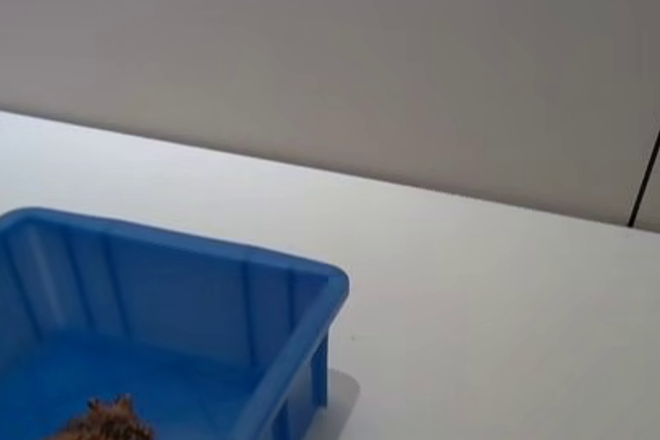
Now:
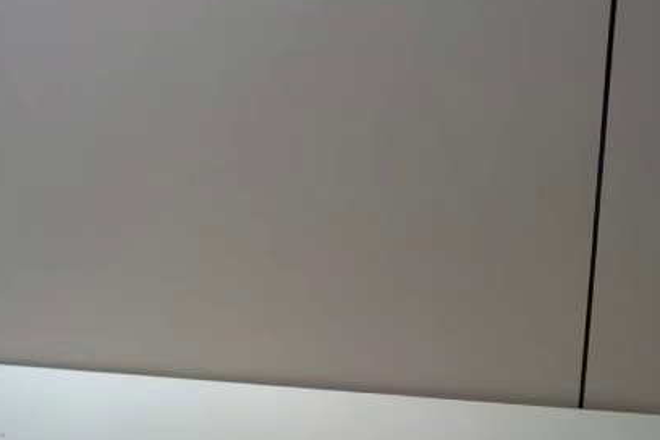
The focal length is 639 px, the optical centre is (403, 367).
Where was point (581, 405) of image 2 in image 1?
[632, 223]
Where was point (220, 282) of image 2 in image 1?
[229, 23]
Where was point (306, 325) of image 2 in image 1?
[330, 93]
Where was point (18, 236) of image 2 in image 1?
out of view
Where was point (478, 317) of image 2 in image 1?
[537, 106]
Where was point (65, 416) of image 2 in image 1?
[39, 171]
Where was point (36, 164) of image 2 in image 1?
out of view
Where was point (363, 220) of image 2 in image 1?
out of view
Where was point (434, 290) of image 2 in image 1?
[492, 64]
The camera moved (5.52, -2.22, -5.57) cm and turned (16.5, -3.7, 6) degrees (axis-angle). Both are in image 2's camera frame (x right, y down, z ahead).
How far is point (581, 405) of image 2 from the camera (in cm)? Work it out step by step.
Same point in image 1: (632, 223)
Lens distortion: small
Corrected for the turn = (632, 223) rotated by (-16.5, 3.7, -6) degrees = (666, 383)
Parallax in x = 666 - 581 = 85 px
Pixels from centre = 666 - 403 = 263 px
Depth = (focal length * move right - pixels from centre * move ahead) / parallax = (639 * 5.52 - 263 * (-5.57)) / 85 = (3527.28 - (-1464.91)) / 85 = 4992.19 / 85 = 58.7 cm
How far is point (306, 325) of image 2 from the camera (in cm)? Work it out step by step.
Same point in image 1: (330, 93)
Lens distortion: small
Corrected for the turn = (330, 93) rotated by (-16.5, 3.7, -6) degrees = (359, 299)
Parallax in x = 359 - 306 = 53 px
Pixels from centre = 359 - 403 = -44 px
Depth = (focal length * move right - pixels from centre * move ahead) / parallax = (639 * 5.52 - (-44) * (-5.57)) / 53 = (3527.28 - 245.08) / 53 = 3282.2 / 53 = 61.9 cm
